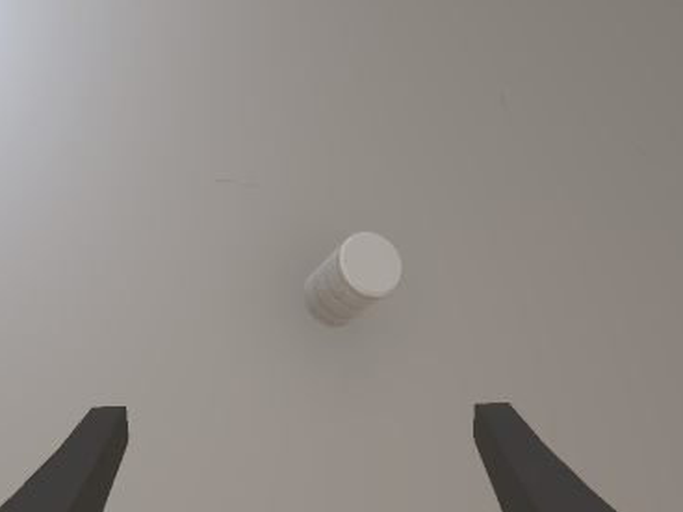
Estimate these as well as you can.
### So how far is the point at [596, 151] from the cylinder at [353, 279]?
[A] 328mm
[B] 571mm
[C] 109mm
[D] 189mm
D

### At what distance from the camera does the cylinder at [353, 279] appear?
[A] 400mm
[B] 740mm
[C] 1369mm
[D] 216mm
D

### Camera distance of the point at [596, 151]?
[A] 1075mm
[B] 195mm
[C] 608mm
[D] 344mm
D

